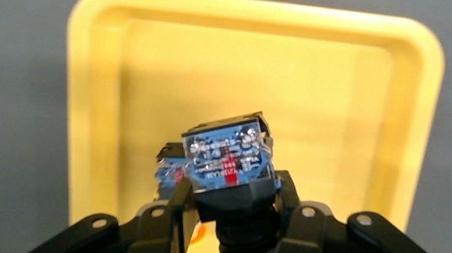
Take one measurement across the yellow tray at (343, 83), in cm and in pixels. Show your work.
Real size ≈ 26.8 cm
Edges: (69, 102), (433, 110)
Size in pixels = √((433 − 69)² + (110 − 102)²) = 364 px
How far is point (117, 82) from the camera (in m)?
0.247
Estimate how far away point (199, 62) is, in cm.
25.0
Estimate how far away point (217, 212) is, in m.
0.129
